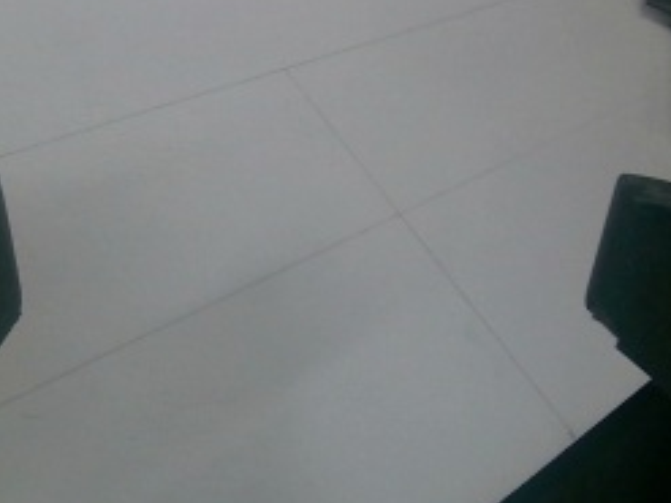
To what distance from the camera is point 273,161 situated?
25.2 cm

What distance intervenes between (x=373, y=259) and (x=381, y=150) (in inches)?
2.32

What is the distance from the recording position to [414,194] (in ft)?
0.868

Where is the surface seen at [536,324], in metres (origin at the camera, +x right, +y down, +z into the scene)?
(0.080, 0.029, 0.247)

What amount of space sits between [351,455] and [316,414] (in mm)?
17

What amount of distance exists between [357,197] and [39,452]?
0.155 m

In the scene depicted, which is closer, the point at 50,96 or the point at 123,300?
the point at 123,300

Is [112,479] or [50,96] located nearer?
[112,479]

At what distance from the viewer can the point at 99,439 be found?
176mm

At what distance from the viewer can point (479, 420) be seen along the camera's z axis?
21.8 cm

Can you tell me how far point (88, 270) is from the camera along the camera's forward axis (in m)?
0.203

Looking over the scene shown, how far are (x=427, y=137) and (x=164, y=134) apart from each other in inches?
4.82

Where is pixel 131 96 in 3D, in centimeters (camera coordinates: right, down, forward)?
(-8.9, -6.8, 24.9)

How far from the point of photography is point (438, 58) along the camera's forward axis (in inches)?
12.50

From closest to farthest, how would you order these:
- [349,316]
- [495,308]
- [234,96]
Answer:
[349,316] < [495,308] < [234,96]

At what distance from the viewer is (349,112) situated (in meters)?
0.279

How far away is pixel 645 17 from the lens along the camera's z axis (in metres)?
0.388

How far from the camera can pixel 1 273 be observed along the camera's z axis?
0.078 metres

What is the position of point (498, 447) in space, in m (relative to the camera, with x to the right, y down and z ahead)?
(0.057, 0.069, 0.215)

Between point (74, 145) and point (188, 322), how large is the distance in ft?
0.294

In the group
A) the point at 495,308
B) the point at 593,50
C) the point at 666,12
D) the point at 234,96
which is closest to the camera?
the point at 495,308

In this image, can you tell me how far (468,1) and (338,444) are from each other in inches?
10.62

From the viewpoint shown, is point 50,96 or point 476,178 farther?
point 476,178
